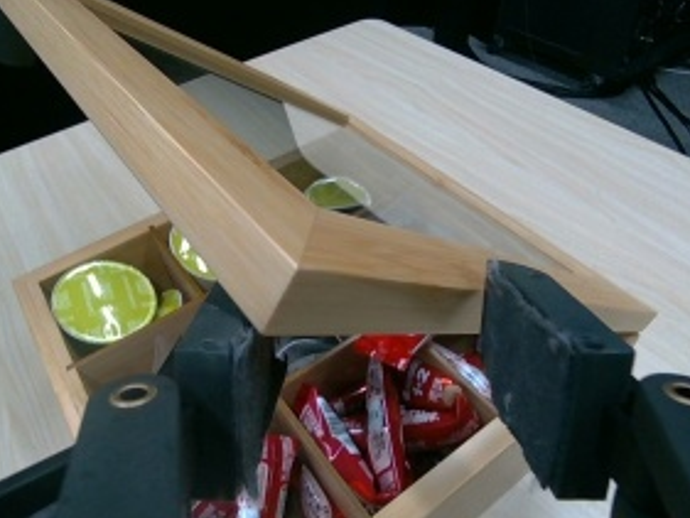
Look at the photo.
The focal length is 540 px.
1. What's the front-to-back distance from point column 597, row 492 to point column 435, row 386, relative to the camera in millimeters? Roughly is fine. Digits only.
160
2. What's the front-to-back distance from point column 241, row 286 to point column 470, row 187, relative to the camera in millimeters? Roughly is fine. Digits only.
363
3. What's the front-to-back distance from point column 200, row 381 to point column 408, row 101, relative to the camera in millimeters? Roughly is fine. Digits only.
475
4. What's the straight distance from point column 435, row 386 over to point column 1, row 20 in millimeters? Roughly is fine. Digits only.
225
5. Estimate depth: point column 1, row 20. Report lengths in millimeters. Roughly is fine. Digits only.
195
